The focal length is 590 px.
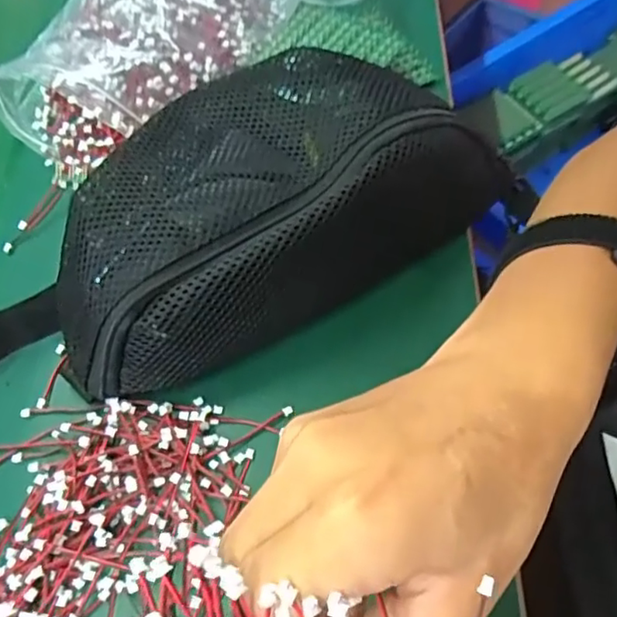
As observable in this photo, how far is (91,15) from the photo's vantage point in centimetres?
45.4

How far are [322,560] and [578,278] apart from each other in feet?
0.492

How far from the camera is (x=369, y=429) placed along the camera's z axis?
158 mm

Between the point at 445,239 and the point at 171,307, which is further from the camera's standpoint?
the point at 445,239

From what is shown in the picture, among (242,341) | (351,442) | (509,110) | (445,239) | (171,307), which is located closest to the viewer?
(351,442)

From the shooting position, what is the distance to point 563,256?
0.229 metres

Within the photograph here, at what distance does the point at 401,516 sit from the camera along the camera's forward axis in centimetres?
13.9

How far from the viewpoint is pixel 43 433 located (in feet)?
1.030

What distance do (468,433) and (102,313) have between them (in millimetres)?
193

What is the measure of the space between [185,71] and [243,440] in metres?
0.252

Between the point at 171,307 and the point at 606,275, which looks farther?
the point at 171,307

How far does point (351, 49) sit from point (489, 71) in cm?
48.4

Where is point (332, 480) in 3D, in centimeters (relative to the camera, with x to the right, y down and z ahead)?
(0.6, 4.3, 14.6)

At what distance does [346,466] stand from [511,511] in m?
0.050

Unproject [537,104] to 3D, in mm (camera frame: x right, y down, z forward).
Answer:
(323, -285, 829)

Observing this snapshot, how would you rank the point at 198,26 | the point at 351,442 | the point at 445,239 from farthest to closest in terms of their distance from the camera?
the point at 198,26 > the point at 445,239 > the point at 351,442

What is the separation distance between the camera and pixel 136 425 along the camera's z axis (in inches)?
11.89

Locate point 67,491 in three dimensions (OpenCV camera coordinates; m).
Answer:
(-0.115, 0.089, 0.288)

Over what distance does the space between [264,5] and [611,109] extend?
0.635 m

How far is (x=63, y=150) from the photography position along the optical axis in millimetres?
415

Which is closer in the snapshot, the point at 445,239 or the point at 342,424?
the point at 342,424

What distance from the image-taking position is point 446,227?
0.357m

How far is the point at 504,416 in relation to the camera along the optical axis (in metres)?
0.169
